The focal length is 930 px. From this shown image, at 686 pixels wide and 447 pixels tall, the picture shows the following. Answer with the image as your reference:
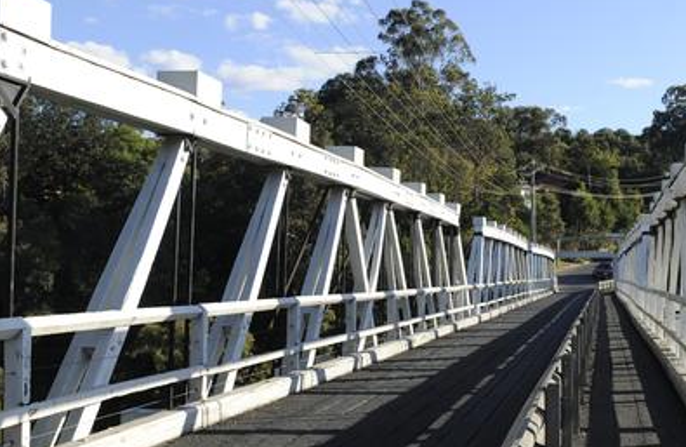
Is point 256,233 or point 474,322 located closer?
point 256,233

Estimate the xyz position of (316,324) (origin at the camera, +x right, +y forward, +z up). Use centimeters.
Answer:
(-36, 1295, -140)

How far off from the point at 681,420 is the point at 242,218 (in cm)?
3181

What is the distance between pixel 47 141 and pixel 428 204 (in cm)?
2831

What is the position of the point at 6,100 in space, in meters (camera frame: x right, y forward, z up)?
(-2.19, 6.27, 0.80)

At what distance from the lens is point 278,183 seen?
11.3 m

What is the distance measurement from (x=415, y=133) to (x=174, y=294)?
2096 inches

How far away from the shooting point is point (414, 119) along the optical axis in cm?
6458

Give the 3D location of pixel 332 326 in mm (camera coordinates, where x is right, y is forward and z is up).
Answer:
(-418, 38438, -4231)

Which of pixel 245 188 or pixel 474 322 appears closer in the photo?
pixel 474 322

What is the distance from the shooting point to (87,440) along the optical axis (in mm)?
6697

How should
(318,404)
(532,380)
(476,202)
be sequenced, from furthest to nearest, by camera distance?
(476,202) → (532,380) → (318,404)

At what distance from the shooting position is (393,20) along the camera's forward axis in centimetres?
7870

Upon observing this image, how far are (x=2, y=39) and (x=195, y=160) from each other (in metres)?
3.30

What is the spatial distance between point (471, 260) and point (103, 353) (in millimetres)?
25636

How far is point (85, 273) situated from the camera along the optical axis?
37.8 m

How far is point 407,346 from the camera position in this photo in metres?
16.9

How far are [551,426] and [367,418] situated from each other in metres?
4.09

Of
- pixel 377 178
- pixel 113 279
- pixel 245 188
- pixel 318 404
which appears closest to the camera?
pixel 113 279

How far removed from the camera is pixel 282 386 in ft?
33.9

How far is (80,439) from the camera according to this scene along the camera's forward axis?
695cm

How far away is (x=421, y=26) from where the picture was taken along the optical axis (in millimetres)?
78358

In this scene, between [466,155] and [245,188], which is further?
[466,155]
